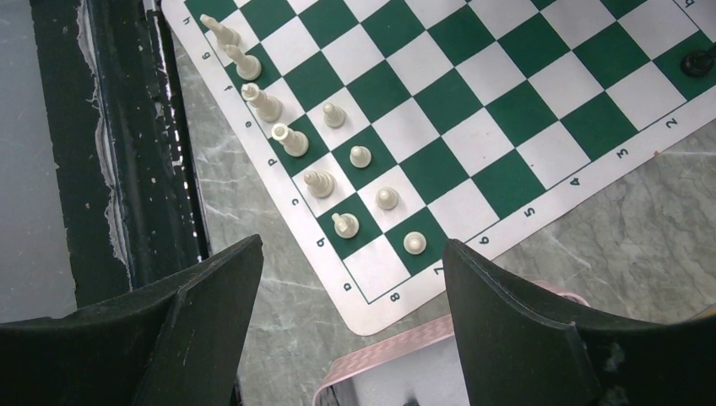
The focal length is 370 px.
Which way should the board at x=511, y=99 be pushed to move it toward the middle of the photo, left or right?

left

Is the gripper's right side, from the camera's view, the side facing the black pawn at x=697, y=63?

yes

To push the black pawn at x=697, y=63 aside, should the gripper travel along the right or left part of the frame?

right

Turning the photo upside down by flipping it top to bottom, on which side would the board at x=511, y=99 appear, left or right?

right

